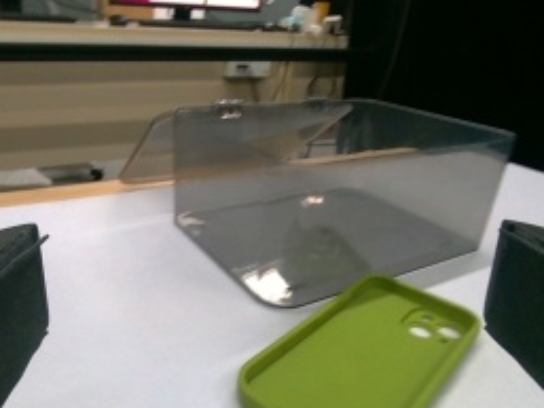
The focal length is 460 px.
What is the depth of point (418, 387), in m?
0.232
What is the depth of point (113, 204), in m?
0.437
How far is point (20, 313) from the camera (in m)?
0.080
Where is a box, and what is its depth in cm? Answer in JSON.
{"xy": [335, 191], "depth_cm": 27.3}
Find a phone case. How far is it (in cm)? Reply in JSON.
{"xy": [341, 385], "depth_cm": 23.1}
